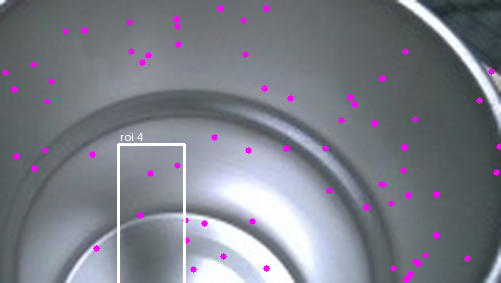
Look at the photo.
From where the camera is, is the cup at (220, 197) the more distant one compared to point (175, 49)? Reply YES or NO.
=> YES
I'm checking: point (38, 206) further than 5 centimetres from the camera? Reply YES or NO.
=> YES
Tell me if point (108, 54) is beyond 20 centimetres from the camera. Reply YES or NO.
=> NO
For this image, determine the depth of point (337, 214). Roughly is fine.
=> Around 11 centimetres.
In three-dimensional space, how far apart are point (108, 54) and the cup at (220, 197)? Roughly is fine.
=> I'd say 5 centimetres.
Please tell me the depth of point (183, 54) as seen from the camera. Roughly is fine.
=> I'd say 10 centimetres.
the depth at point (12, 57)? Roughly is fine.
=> Estimated at 8 centimetres.
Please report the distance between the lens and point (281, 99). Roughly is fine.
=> Somewhere near 11 centimetres.
